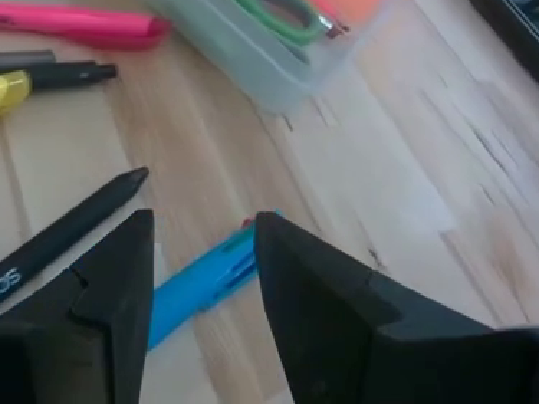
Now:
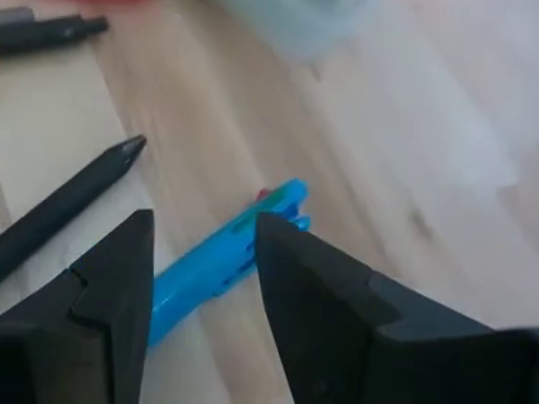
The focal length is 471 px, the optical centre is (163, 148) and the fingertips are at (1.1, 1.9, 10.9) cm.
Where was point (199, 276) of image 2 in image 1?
[191, 291]
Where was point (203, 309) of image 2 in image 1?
[194, 320]
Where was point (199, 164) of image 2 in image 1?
[191, 195]
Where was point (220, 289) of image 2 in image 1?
[210, 303]
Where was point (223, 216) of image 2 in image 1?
[212, 240]
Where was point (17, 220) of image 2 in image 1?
[40, 231]
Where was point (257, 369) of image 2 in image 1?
[239, 376]
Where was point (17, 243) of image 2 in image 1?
[41, 250]
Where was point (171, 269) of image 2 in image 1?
[167, 284]
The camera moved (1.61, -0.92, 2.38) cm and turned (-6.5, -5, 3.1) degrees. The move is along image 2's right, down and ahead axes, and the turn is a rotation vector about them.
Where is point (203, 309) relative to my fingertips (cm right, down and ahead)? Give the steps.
In image 1: (194, 320)
Lens distortion: small
Without the rotation = (194, 320) rotated by (6.5, 5, -3.1) degrees = (242, 260)
Disparity in y = 260 - 309 = -49 px
Pixels from centre = 260 - 148 = 112 px
Depth = (focal length * move down - pixels from centre * move ahead) / disparity = (471 * (-0.92) - 112 * 2.38) / (-49) = (-433.32 - 266.56) / (-49) = -699.88 / (-49) = 14.3 cm
Right of the camera = (x - centre x) * depth / focal length = (203 - 163) * 14.3 / 471 = 1.2 cm
Down from the camera = (y - centre y) * depth / focal length = (309 - 148) * 14.3 / 471 = 4.9 cm
Offset = (right, down, depth) - fingertips = (1.2, 4.9, 14.3) - (1.1, 1.9, 10.9) = (0.1, 3.0, 3.4) cm
Is that point where the fingertips would close? no
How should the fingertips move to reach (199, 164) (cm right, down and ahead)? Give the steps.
In image 1: (191, 195)
Lens distortion: small
Without the rotation = (191, 195) rotated by (6.5, 5, -3.1) degrees = (233, 139)
Disparity in x = 233 - 199 = 34 px
Pixels from centre = 233 - 163 = 70 px
Depth = (focal length * move right - pixels from centre * move ahead) / disparity = (471 * 1.61 - 70 * 2.38) / 34 = (758.31 - 166.6) / 34 = 591.71 / 34 = 17.4 cm
Right of the camera = (x - centre x) * depth / focal length = (199 - 163) * 17.4 / 471 = 1.3 cm
Down from the camera = (y - centre y) * depth / focal length = (164 - 148) * 17.4 / 471 = 0.6 cm
Offset = (right, down, depth) - fingertips = (1.3, 0.6, 17.4) - (1.1, 1.9, 10.9) = (0.2, -1.3, 6.5) cm
Is that point where the fingertips would close? no
